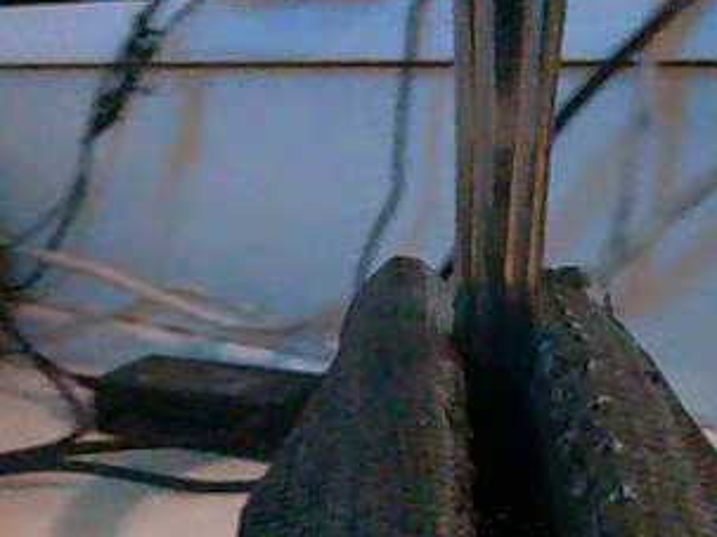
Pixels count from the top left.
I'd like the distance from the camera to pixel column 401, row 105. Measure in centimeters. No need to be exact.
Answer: 46
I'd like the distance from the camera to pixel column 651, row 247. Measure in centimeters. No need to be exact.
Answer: 40
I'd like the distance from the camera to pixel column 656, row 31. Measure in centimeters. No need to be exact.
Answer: 36
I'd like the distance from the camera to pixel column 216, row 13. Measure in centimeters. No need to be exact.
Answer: 51
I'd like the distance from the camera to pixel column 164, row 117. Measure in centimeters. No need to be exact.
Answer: 56
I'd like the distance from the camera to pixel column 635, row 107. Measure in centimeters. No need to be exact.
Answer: 39
